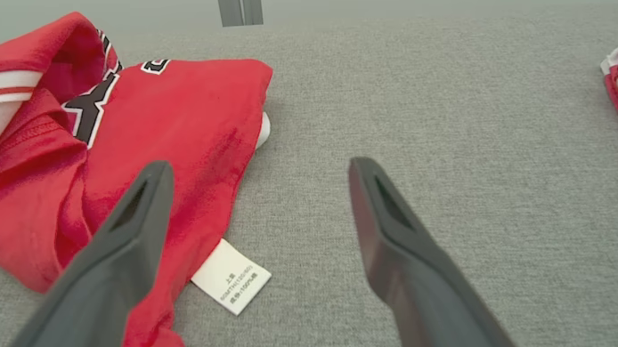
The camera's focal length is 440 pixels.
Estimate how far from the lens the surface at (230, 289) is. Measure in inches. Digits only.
8.2
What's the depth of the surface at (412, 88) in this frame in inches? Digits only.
12.8
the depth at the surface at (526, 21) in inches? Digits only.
16.6
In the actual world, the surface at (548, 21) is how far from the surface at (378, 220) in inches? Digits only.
16.4
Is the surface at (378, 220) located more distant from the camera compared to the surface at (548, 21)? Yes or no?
no
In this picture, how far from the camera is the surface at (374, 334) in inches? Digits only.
7.7
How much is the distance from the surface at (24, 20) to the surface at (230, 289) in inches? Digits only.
31.4
